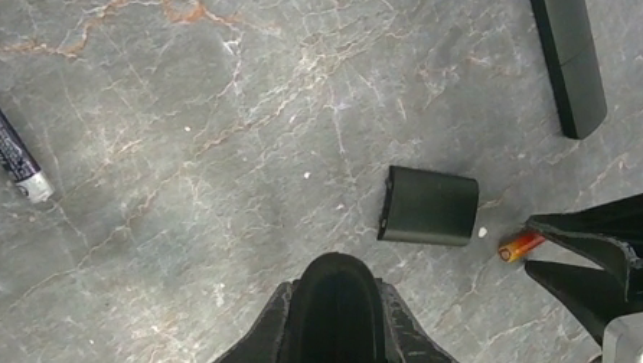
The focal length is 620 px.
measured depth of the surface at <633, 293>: 28.4 centimeters
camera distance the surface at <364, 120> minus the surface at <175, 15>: 6.2 centimeters
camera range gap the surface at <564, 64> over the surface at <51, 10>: 16.0 centimeters
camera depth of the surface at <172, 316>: 26.2 centimeters
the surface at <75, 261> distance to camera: 23.7 centimeters
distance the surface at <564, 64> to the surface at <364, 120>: 15.4 centimeters
